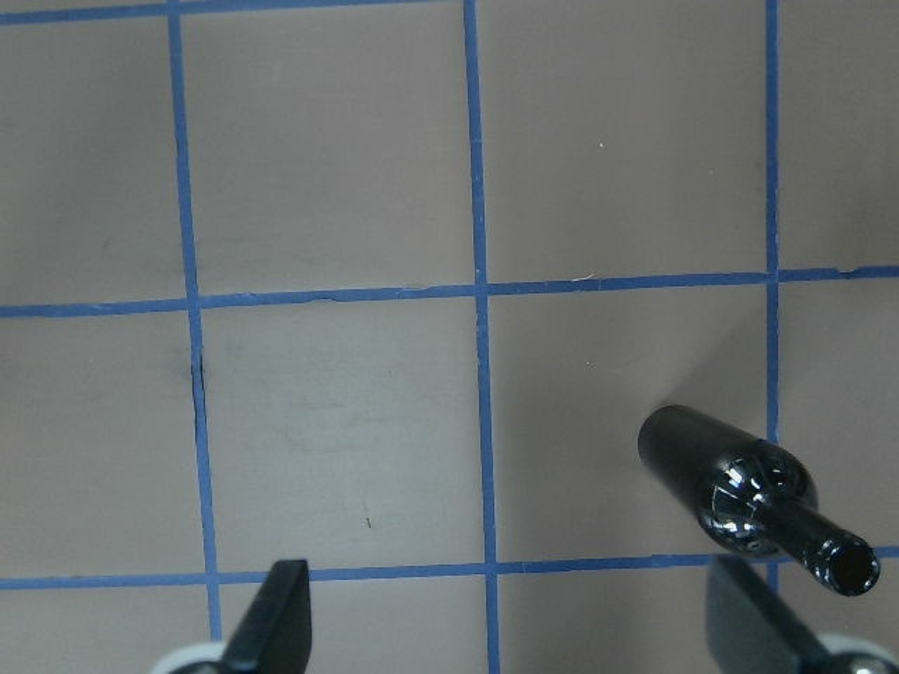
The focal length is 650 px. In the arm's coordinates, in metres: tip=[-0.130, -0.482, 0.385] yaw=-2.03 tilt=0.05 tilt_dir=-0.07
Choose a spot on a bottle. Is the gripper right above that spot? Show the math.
Bottle: at (750, 494)
Where the gripper would land: (477, 379)
Gap right in the image ≈ 0.155 m
Gap up in the image ≈ -0.046 m
Image right, in the arm's axes = (cos(yaw), sin(yaw)) = (cos(-2.03), sin(-2.03)) = (-0.443, -0.896)
Image up, in the arm's axes = (-sin(yaw), cos(yaw)) = (0.896, -0.443)
Move = gap right × image right + gap up × image up = 0.155 × (-0.443, -0.896) + (-0.046) × (0.896, -0.443) = (-0.110, -0.119) m
Target = tip + move = (-0.130, -0.482) + (-0.110, -0.119) = (-0.240, -0.601) m
Length of the move = √((-0.110)² + (-0.119)²) = 0.162 m
Lined up (within 0.02 m)? 0.162 ≥ 0.02, so no
